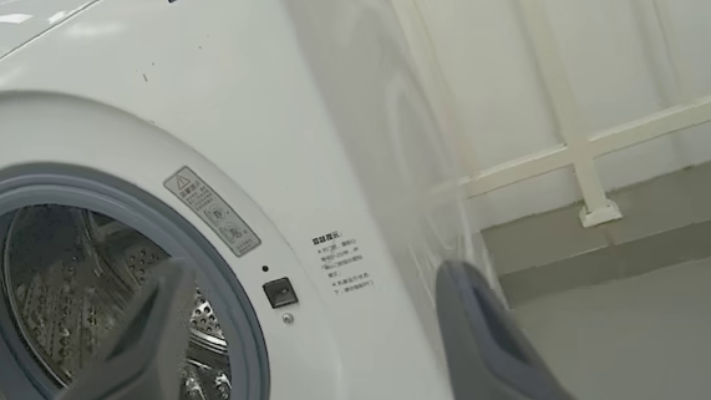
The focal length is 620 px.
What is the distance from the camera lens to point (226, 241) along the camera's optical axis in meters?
0.44

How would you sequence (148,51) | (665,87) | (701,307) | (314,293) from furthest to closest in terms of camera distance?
(665,87) > (701,307) > (314,293) > (148,51)

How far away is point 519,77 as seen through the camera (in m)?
1.19

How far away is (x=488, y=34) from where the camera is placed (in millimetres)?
1170

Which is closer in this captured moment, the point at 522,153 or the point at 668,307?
the point at 668,307

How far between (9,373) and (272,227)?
1.166ft

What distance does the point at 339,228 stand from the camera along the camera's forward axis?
40.3cm

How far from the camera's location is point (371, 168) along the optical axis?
42.5 cm

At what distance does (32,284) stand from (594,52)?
101.8cm

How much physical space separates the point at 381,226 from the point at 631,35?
36.61 inches

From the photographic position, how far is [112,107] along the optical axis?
1.339ft

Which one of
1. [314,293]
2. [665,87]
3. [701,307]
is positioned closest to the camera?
[314,293]

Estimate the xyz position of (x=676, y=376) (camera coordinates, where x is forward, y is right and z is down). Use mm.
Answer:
(889, 434, 240)

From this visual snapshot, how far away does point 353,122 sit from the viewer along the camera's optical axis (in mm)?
419

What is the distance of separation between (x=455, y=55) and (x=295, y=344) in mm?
858

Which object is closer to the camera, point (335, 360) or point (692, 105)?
point (335, 360)

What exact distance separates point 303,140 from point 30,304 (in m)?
0.39

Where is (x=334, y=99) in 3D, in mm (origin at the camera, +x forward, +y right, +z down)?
(398, -14, -65)

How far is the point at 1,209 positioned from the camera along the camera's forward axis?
18.31 inches

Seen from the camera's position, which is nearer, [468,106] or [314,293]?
[314,293]

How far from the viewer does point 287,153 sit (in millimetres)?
391

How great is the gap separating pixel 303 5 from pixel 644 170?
110.7 cm

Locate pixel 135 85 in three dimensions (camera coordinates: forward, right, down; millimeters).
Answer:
(396, -147, -76)
